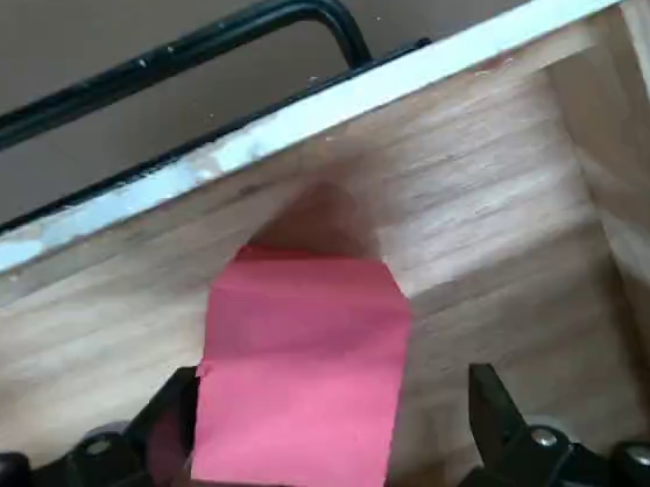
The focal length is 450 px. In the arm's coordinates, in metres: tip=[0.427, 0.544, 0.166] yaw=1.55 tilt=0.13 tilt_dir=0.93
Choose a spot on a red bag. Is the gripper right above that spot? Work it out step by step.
Red bag: at (289, 337)
Spot straight below the gripper: (340, 367)
Offset right in the image ~ -0.015 m
Offset up in the image ~ 0.022 m
Image right, in the arm's axes = (cos(yaw), sin(yaw)) = (cos(1.55), sin(1.55)) = (0.021, 1.000)
Image up, in the arm's axes = (-sin(yaw), cos(yaw)) = (-1.000, 0.021)
Move = offset right * image right + offset up * image up = -0.015 * (0.021, 1.000) + 0.022 * (-1.000, 0.021) = (-0.022, -0.015) m
Target = tip + move = (0.427, 0.544) + (-0.022, -0.015) = (0.405, 0.529) m
Distance to move = sqrt((-0.022)**2 + (-0.015)**2) = 0.027 m
Lined up (within 0.02 m)? 0.027 >= 0.02, so no
